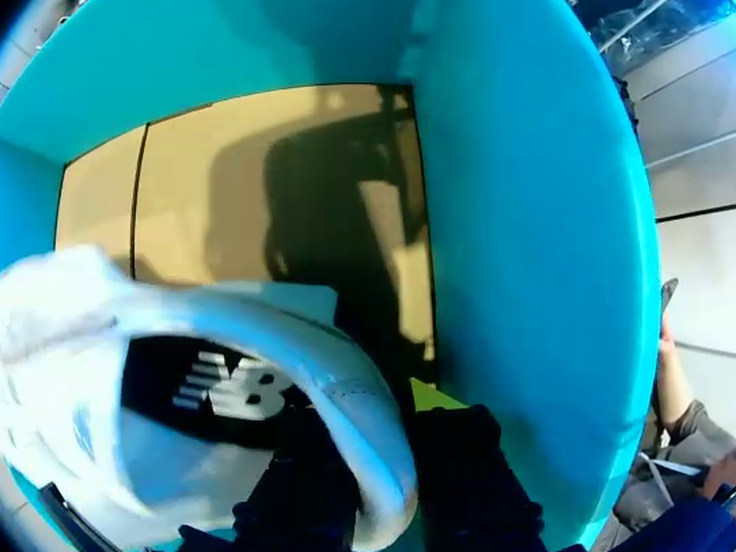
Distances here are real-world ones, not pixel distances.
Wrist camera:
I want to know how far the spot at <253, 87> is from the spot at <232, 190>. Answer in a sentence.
That's roughly 76 millimetres.

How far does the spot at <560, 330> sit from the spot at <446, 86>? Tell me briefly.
Around 115 millimetres, point to point.

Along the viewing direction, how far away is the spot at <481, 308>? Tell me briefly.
Roughly 104 millimetres from the viewpoint.

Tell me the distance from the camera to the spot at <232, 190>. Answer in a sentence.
That's 163 millimetres.

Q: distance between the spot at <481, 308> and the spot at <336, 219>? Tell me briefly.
99 millimetres

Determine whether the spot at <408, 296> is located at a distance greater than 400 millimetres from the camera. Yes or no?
No

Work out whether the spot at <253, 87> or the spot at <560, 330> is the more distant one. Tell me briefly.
Probably the spot at <253, 87>.

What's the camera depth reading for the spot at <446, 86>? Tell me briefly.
109 millimetres or so.

